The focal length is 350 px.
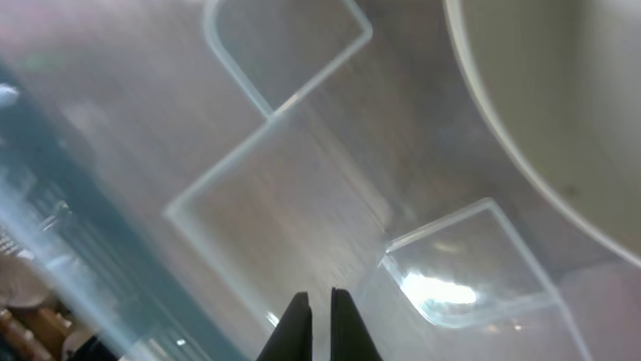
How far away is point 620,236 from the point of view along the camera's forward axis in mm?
169

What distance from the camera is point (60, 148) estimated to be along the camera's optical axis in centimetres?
28.7

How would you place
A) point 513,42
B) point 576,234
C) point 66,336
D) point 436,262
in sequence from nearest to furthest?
point 513,42 → point 576,234 → point 436,262 → point 66,336

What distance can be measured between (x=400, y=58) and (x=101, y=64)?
20.2 cm

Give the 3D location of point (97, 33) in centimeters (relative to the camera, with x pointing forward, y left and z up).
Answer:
(22.5, 14.7, 9.7)

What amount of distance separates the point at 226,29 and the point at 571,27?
6.48 inches

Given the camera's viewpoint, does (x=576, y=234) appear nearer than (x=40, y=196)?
Yes

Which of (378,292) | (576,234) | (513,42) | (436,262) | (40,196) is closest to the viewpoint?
(513,42)

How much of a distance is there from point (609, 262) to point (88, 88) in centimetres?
34.0

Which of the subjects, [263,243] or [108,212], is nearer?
[263,243]

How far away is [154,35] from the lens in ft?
0.69

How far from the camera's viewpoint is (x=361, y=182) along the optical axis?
0.20m

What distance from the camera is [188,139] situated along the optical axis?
0.24m

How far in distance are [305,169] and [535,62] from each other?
128 millimetres

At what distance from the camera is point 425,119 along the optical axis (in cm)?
17.7

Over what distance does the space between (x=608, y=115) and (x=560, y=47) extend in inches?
1.43

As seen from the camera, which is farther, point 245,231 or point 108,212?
point 108,212

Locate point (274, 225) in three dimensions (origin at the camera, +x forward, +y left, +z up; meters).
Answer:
(0.242, 0.032, -0.031)

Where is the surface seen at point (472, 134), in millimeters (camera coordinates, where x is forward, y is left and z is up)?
(172, -75, 23)

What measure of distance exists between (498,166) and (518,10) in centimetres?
7.0

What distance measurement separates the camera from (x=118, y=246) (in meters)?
0.32

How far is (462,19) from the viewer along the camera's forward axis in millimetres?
154

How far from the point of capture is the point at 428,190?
0.19 m
